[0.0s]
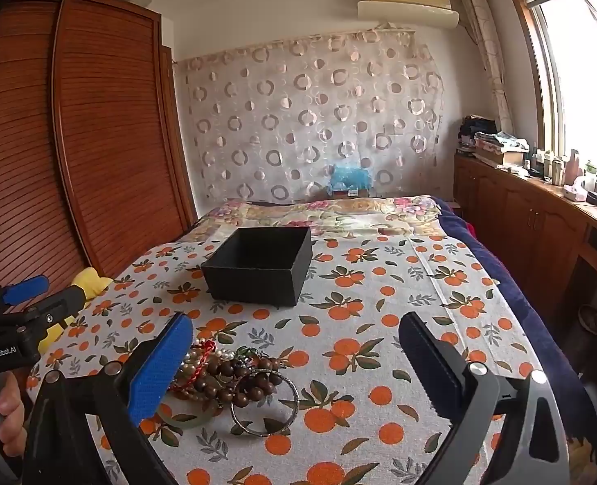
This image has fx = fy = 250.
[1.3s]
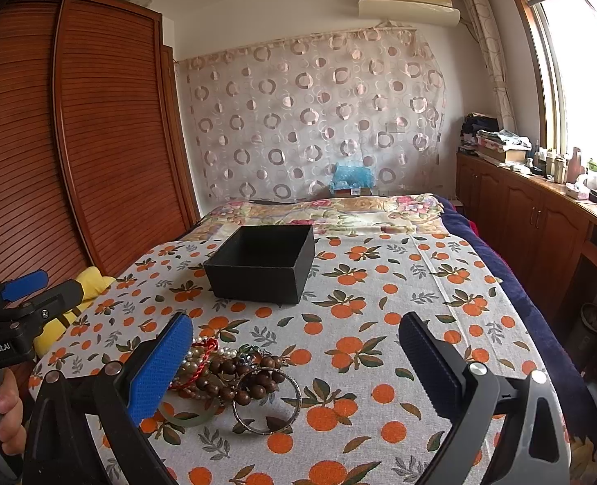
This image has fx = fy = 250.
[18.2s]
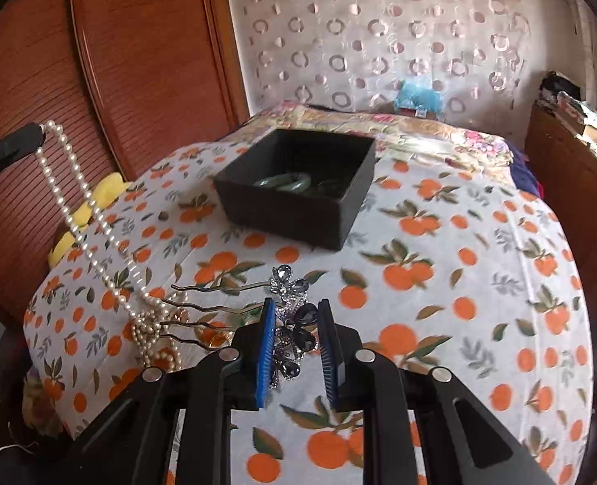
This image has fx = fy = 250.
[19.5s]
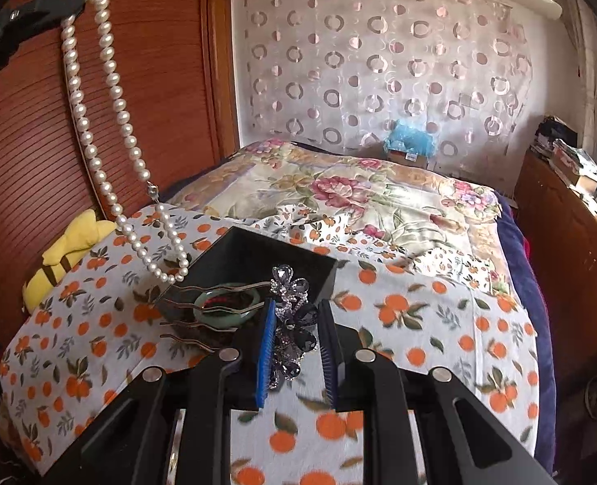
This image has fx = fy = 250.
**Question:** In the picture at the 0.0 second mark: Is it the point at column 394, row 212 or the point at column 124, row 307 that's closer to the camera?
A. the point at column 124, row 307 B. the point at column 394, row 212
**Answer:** A

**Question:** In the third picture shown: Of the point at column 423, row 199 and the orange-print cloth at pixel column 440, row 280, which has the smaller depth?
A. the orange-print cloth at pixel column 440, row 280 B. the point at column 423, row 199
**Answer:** A

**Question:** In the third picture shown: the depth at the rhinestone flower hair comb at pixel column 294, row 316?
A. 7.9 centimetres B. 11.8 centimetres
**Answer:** B

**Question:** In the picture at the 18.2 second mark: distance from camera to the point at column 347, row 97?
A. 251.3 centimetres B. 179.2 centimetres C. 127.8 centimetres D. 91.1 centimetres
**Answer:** B

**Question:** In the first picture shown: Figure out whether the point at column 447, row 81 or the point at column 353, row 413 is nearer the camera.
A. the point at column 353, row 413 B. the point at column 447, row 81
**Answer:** A

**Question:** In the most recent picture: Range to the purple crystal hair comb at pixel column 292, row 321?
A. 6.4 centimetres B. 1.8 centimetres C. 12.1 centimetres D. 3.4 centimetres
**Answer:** C

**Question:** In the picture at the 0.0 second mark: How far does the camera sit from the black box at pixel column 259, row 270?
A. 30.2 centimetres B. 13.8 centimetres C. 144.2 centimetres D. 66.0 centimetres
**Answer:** A

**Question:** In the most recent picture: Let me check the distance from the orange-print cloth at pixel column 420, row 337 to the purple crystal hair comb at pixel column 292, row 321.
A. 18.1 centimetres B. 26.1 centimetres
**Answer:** A

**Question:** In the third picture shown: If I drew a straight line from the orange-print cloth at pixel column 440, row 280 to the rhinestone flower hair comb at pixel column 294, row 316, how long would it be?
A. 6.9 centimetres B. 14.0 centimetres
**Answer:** B

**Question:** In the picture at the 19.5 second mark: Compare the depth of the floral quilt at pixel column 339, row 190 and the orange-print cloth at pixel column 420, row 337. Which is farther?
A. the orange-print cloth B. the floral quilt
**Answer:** B

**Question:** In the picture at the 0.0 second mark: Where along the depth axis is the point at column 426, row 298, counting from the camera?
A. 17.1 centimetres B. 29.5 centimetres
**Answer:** B

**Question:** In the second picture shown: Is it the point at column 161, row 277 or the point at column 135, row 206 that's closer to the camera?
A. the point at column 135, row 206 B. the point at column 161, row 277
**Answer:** B

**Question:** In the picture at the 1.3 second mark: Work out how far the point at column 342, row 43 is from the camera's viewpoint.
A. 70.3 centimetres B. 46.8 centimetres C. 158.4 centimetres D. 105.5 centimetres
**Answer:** C

